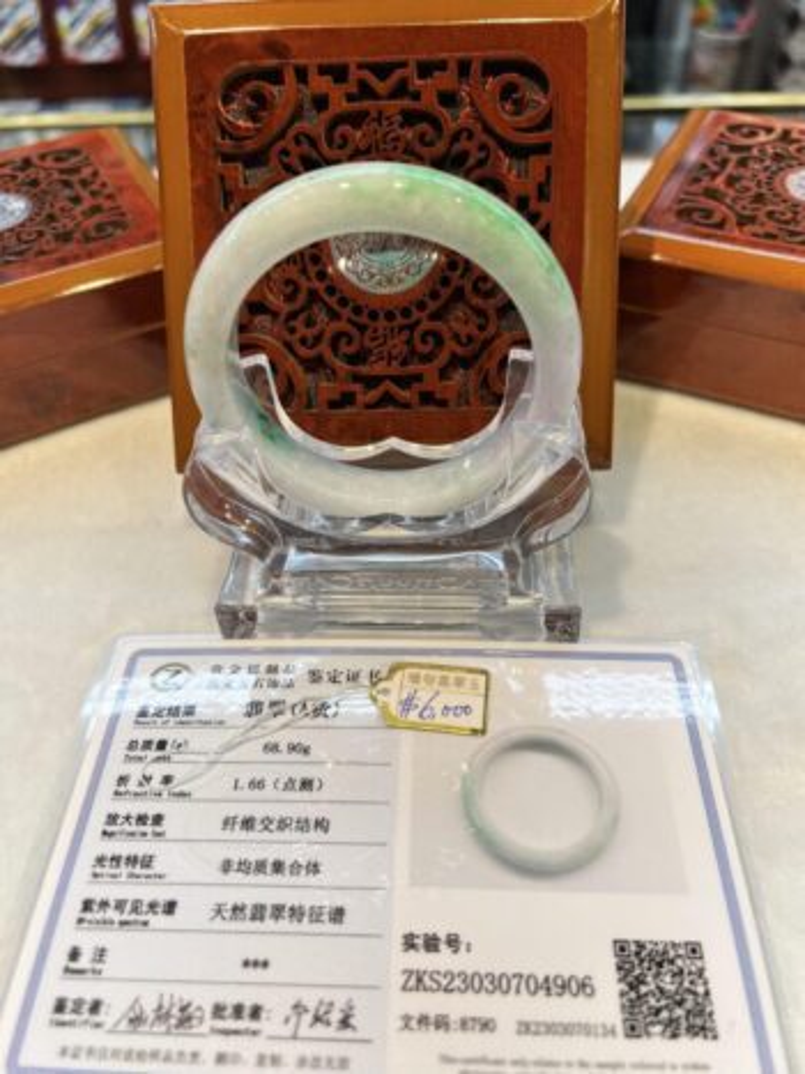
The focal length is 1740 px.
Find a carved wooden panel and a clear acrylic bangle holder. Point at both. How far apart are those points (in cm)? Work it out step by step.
Carved wooden panel: at (380, 288), depth ≈ 37.8 cm
Clear acrylic bangle holder: at (392, 543), depth ≈ 35.9 cm
Offset across the image ≈ 5.5 cm
Depth offset = 37.8 − 35.9 = 1.9 cm
Distance = √(offset across the image² + depth offset²) = √(5.5² + 1.9²) = 5.8 cm
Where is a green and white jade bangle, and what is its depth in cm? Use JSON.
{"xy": [396, 217], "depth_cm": 31.6}
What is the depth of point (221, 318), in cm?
33.1
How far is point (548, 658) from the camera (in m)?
0.353
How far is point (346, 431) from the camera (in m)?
0.387
